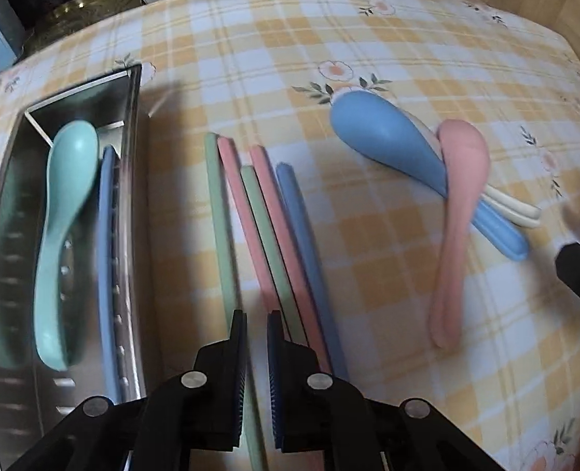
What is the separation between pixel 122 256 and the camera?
11.1cm

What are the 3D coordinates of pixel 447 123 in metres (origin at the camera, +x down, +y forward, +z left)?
(-0.071, 0.178, -0.102)

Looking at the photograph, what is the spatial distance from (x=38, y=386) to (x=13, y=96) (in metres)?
0.284

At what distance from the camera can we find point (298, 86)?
206 millimetres

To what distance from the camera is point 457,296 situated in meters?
0.152

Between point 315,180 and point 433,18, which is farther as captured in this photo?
point 433,18

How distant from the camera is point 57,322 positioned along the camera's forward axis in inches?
4.79

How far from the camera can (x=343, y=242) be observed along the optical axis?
0.161 metres

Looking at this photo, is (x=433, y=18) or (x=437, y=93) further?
(x=433, y=18)

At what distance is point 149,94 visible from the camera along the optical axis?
201mm

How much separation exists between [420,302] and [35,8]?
2.130 feet

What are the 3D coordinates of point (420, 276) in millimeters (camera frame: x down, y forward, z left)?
(21, 156, -68)

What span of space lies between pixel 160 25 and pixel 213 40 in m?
0.067

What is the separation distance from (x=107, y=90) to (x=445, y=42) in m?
0.306

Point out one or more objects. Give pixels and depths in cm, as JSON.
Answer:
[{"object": "checked tablecloth", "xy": [361, 47], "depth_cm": 23.1}, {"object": "green chopstick", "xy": [227, 272], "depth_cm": 15.2}]

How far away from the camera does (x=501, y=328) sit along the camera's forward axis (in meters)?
0.146

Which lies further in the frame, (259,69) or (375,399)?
(259,69)

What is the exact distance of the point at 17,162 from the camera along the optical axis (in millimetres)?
139
